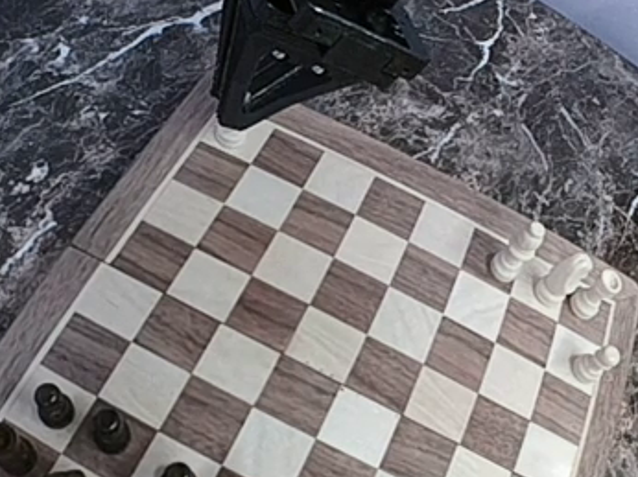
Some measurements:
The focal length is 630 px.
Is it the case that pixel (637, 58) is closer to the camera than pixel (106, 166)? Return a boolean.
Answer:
false
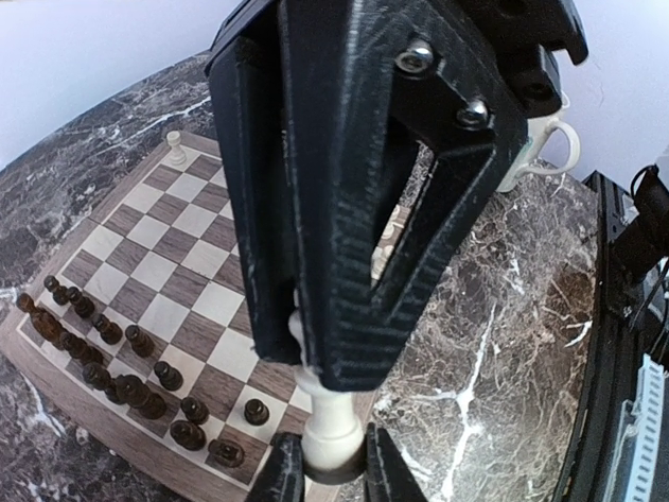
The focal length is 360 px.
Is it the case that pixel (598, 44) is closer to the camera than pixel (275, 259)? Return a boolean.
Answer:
false
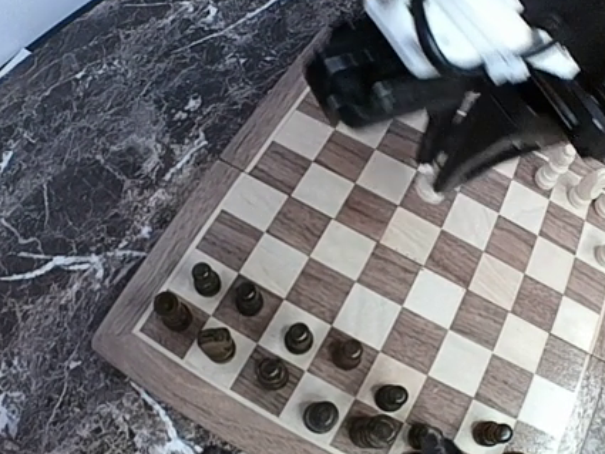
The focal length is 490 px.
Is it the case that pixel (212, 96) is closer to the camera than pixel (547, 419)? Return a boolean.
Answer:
false
